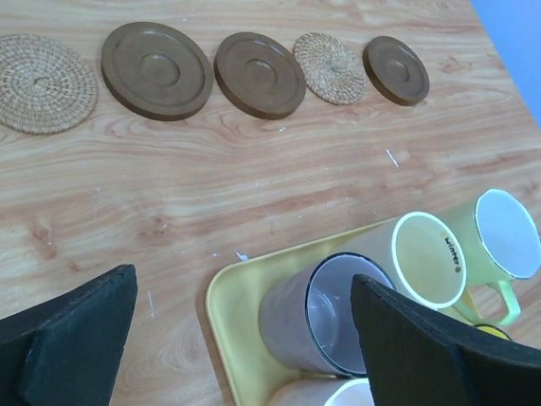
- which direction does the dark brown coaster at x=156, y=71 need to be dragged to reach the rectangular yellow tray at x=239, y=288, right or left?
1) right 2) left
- 1
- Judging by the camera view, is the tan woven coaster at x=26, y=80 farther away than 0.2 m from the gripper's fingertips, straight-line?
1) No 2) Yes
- 2
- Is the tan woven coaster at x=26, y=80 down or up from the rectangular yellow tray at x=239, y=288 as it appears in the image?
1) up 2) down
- 1
